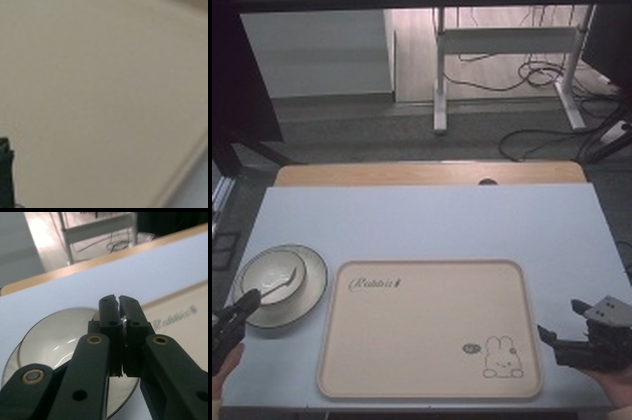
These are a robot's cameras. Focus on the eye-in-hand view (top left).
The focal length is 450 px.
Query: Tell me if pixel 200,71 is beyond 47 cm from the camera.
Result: no
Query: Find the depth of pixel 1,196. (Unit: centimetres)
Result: Looks like 9.0 cm.
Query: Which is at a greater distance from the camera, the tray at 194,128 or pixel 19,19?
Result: Pixel 19,19, I'd say.
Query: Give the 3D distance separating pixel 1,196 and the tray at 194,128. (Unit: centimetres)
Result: They're about 13.3 cm apart.
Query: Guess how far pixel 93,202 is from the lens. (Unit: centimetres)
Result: I'd estimate 18.6 cm.
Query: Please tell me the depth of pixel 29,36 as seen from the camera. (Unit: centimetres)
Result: Its depth is about 26.4 cm.
